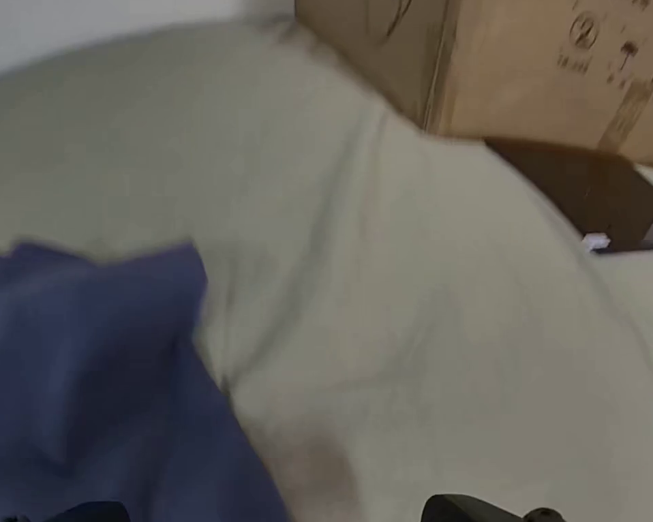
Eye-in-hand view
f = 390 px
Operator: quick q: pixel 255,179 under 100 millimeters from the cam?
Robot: No.
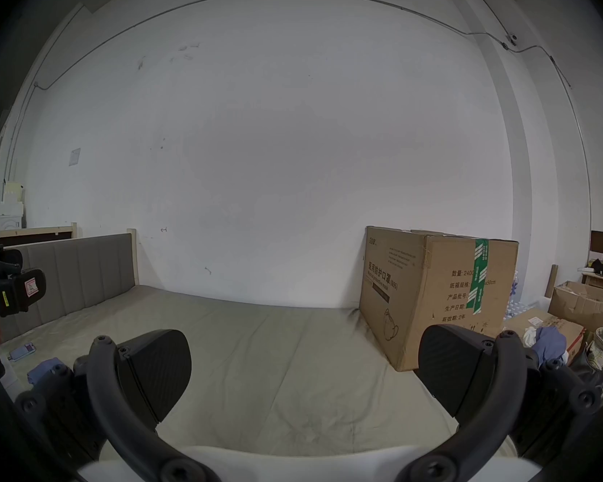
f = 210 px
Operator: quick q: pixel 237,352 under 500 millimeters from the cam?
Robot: No.
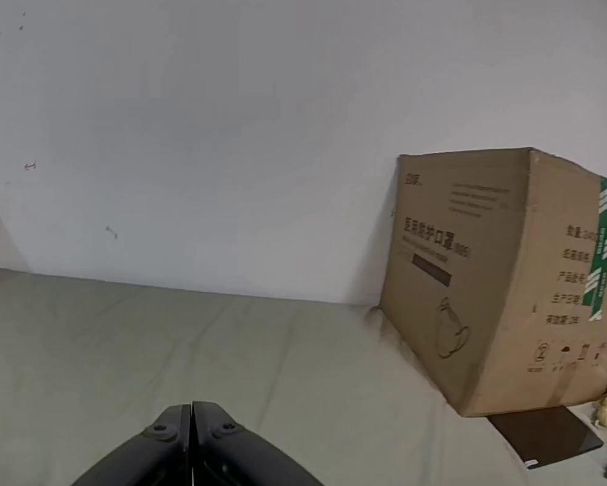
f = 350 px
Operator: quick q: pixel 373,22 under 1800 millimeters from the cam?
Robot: Yes.
